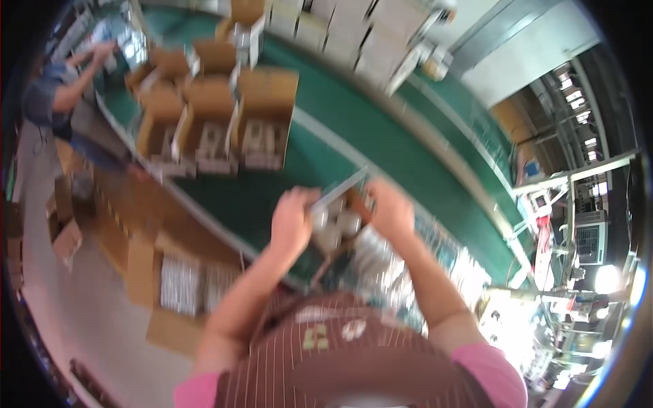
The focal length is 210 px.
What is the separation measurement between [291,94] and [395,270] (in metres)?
0.465

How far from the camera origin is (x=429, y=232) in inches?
25.30

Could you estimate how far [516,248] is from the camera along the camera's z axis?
714mm

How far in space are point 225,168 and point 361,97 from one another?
0.487 meters

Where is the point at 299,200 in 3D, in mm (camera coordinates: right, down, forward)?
(-45, -14, 374)

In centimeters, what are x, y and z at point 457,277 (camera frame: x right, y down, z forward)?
(51.4, 27.0, 66.2)

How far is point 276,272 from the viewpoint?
0.336m

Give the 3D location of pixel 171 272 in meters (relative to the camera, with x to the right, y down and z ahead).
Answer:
(-0.767, 0.323, 0.806)

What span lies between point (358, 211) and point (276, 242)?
219 millimetres

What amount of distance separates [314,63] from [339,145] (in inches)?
12.83

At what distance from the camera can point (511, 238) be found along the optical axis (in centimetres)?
71.6

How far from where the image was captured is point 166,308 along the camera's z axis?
74.8 centimetres

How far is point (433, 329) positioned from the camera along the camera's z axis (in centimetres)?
31.1

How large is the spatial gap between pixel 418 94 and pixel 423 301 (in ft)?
2.706

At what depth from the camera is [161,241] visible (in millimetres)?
816

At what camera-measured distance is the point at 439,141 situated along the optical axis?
0.645m

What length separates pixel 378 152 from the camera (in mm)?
683

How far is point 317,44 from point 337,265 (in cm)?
73.4
